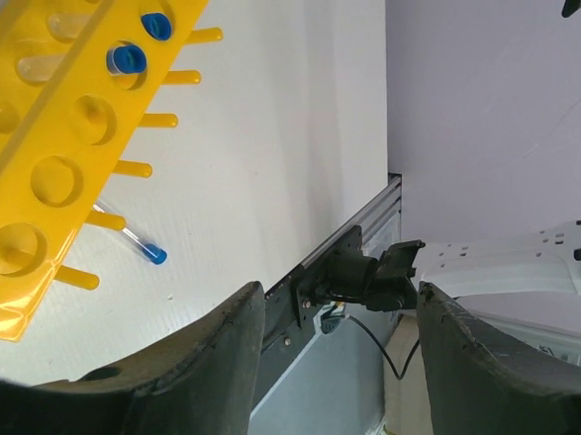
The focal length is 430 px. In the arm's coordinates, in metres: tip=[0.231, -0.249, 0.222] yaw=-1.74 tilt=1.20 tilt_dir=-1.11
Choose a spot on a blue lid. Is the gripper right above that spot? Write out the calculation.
Blue lid: at (128, 54)
Where the gripper would land: (2, 224)
Offset right in the picture ≈ 0.029 m
Offset up in the picture ≈ 0.087 m
Picture right, in the arm's axes = (cos(yaw), sin(yaw)) = (cos(-1.74), sin(-1.74)) = (-0.168, -0.986)
Picture up, in the arm's axes = (-sin(yaw), cos(yaw)) = (0.986, -0.168)
Move = offset right × picture right + offset up × picture up = 0.029 × (-0.168, -0.986) + 0.087 × (0.986, -0.168) = (0.081, -0.043) m
Goal = tip + move = (0.231, -0.249) + (0.081, -0.043) = (0.312, -0.292) m
Distance to move = √(0.081² + (-0.043)²) = 0.092 m
Lined up (within 0.02 m)? 0.092 ≥ 0.02, so no
